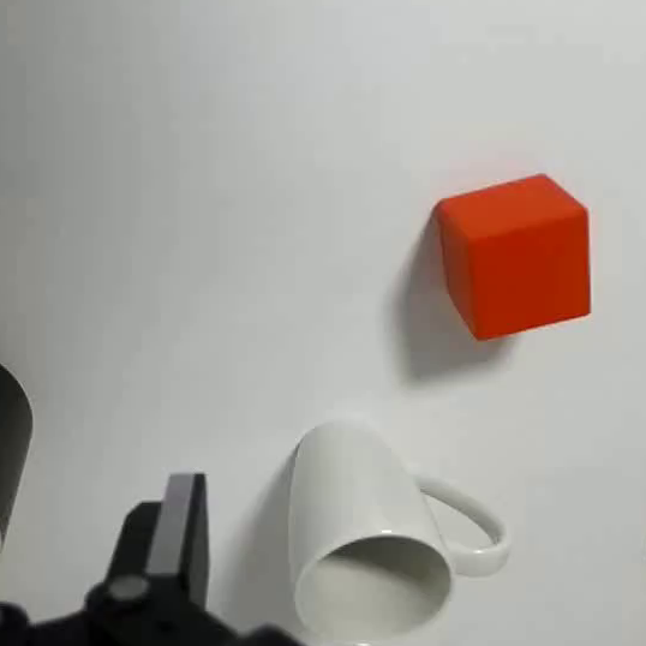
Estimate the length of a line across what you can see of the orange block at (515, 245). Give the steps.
Real size ≈ 6.4 cm
Opposite edges: (501, 185), (535, 326)
Apparent size = √((535 − 501)² + (326 − 185)²) = 145 px
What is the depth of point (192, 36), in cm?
32.7
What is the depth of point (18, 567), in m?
0.47
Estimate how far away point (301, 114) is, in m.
0.35
